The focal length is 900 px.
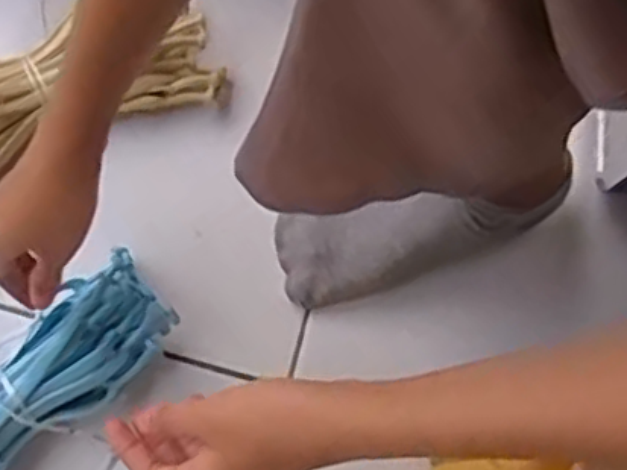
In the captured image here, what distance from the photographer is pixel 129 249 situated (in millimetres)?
597

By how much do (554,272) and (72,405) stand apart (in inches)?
13.56

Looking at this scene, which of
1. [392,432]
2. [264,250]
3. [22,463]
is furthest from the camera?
[264,250]

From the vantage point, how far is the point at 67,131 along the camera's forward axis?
405 millimetres

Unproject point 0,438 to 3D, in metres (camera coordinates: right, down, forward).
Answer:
(-0.193, 0.126, 0.540)

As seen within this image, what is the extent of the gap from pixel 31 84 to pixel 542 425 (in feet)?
1.369

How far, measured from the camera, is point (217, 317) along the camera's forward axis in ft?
1.995

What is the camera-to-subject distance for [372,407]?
0.379 metres

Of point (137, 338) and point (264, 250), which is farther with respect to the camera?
point (264, 250)

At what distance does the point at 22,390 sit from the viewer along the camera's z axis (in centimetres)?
54.1

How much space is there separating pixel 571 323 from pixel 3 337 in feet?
1.295

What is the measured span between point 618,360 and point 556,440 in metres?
0.036

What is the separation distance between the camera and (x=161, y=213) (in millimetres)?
609

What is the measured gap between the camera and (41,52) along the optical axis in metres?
0.606

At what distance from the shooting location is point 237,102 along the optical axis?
0.646 metres

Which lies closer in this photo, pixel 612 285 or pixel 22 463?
pixel 22 463

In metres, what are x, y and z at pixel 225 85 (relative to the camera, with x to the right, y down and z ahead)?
(-0.064, -0.109, 0.649)

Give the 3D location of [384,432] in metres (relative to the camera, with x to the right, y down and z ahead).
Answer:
(0.028, 0.080, 0.369)

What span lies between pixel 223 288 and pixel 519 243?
20.9 cm

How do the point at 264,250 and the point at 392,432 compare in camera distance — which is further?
the point at 264,250

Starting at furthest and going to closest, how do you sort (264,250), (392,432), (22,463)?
(264,250)
(22,463)
(392,432)

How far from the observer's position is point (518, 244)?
64.6 centimetres

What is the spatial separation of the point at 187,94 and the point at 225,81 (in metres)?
0.038
